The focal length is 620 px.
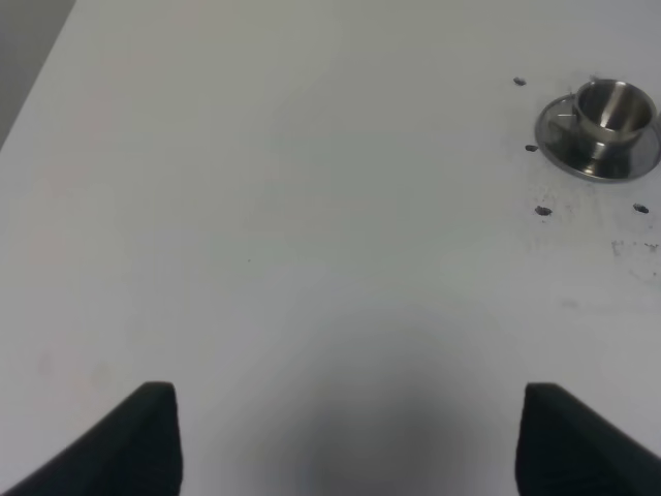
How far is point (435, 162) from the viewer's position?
48.7cm

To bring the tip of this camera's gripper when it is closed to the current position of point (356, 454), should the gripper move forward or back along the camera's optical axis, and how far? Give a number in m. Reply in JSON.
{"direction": "forward", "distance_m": 0.238}

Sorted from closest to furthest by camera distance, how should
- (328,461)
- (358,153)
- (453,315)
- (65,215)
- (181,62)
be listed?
1. (328,461)
2. (453,315)
3. (65,215)
4. (358,153)
5. (181,62)

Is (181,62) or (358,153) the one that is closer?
(358,153)

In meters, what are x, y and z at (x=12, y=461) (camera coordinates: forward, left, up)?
(0.357, 0.183, -0.118)

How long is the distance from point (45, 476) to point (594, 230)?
1.419 ft

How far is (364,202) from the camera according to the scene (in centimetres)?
46.4

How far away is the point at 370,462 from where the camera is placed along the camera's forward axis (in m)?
0.36

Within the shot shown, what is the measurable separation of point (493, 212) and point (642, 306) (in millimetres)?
117

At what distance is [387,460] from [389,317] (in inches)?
3.60

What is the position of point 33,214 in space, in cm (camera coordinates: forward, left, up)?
(45.4, 21.7, 2.7)

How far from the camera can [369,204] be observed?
463mm

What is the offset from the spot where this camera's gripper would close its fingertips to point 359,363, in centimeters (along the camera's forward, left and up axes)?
(26.9, -1.2, -4.0)

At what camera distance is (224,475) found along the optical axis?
35.4cm

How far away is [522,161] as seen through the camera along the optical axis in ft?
1.60

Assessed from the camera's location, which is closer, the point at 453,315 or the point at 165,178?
the point at 453,315

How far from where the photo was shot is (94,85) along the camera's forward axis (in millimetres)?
530

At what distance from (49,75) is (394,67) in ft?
0.96

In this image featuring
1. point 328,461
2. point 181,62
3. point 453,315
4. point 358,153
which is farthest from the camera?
point 181,62

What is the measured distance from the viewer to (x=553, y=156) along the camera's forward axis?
487mm

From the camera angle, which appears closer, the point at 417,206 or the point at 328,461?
the point at 328,461

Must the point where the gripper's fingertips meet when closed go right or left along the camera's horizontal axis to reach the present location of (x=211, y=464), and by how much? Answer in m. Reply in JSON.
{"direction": "left", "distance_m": 0.074}

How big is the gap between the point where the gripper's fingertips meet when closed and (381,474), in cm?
25.1

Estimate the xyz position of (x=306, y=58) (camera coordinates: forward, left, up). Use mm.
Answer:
(553, 26, 170)

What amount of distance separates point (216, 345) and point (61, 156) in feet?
0.68

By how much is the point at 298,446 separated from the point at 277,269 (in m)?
0.12

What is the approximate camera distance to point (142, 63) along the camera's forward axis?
54.6cm
